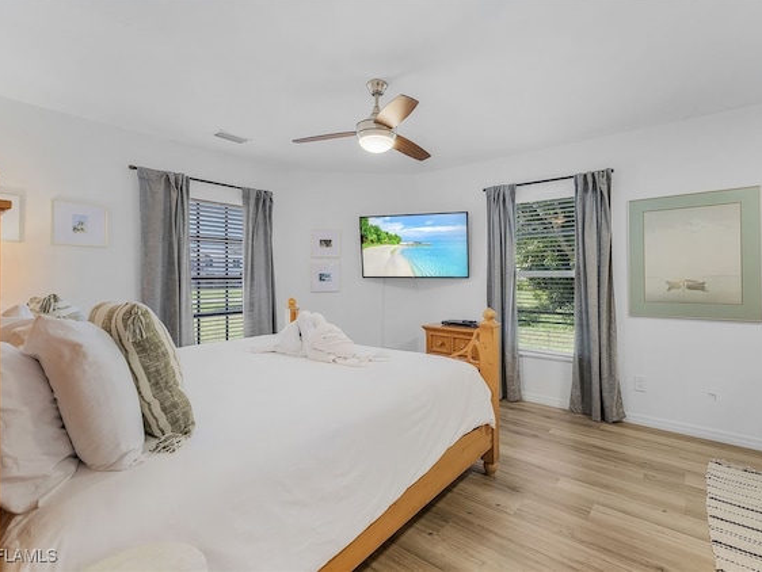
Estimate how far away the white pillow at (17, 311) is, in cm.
178.8
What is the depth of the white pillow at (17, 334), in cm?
135.9
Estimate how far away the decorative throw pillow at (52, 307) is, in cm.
185.3
